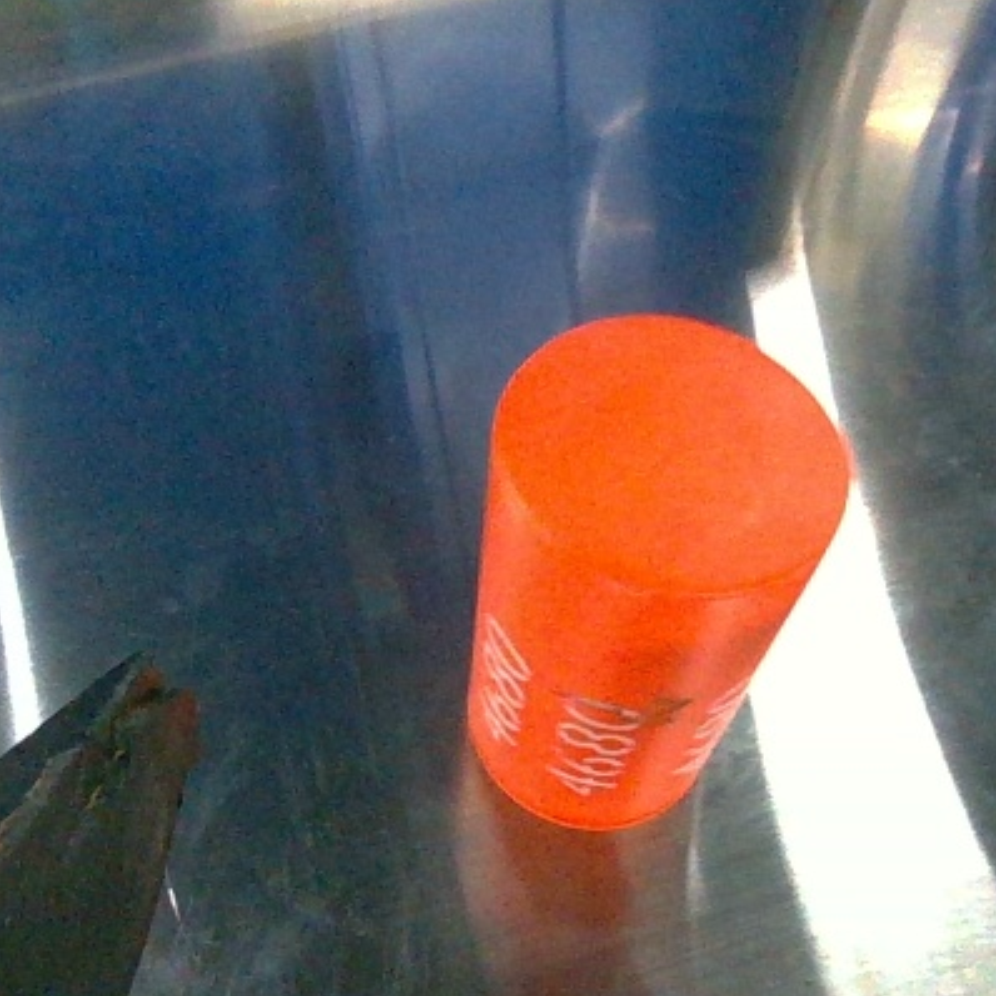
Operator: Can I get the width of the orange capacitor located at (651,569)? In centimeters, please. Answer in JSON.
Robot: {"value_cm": 4.2}
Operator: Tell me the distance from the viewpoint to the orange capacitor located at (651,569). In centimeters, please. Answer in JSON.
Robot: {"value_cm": 12.1}
